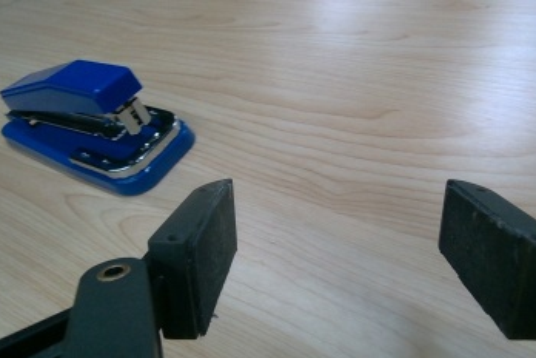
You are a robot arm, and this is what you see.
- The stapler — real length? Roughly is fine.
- Around 11 centimetres
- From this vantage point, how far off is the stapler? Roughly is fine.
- Around 19 centimetres
